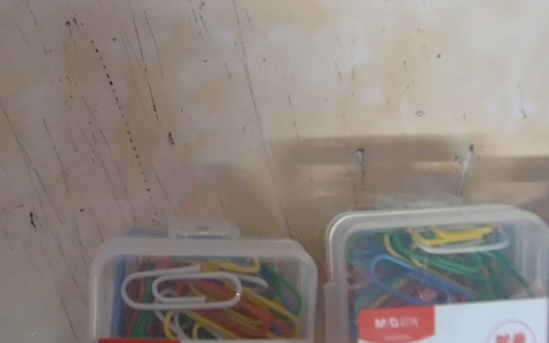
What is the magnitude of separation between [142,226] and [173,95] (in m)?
0.033

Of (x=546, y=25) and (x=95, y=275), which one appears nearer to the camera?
(x=95, y=275)

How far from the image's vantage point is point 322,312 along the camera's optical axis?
4.36 inches

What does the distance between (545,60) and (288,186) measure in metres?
0.077

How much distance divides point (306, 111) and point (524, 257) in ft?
0.188

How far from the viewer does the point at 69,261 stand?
106 mm

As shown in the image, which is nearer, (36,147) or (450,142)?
(36,147)

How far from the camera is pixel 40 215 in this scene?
0.102 m

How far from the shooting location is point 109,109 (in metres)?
0.103

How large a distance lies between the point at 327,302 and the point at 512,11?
8.8 cm

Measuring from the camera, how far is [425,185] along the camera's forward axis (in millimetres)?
128

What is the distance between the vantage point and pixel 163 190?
0.360ft

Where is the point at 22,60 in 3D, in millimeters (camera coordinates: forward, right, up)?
(96, -62, 26)

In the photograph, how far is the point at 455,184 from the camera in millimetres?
130

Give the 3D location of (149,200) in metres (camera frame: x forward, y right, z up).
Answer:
(0.109, -0.033, -0.007)

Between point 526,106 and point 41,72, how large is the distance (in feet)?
0.425

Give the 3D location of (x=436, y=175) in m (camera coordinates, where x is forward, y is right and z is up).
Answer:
(0.128, 0.042, 0.000)

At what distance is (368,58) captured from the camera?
0.118 meters

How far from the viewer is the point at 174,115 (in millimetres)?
108

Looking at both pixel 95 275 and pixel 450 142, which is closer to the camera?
pixel 95 275

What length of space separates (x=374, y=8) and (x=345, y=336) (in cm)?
7.6
